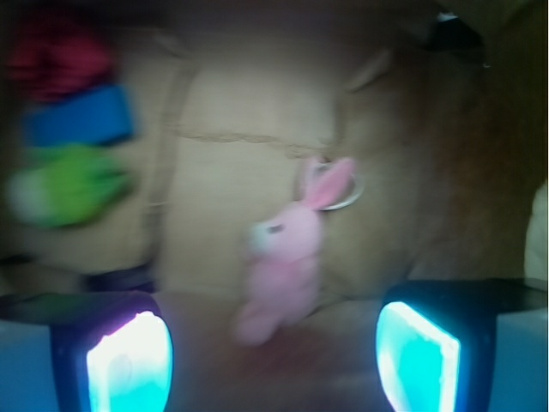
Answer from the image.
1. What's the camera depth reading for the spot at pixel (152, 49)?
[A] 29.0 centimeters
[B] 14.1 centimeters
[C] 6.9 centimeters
[B]
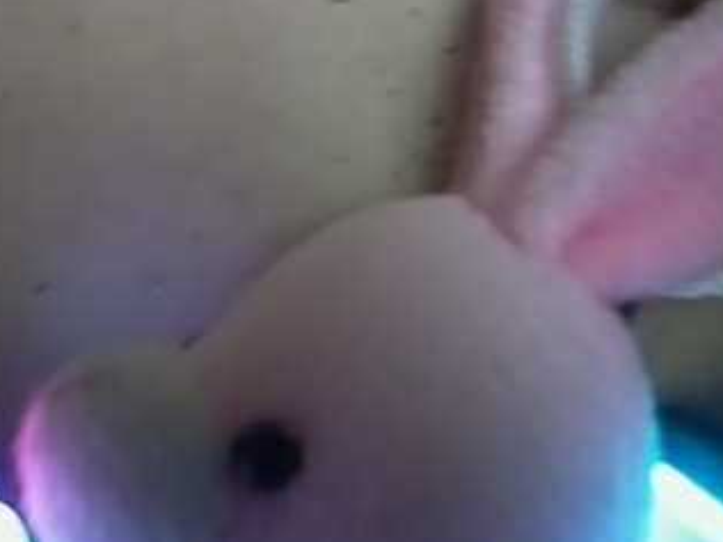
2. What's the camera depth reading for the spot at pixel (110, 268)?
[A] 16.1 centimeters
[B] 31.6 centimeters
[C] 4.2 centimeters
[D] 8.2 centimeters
[D]
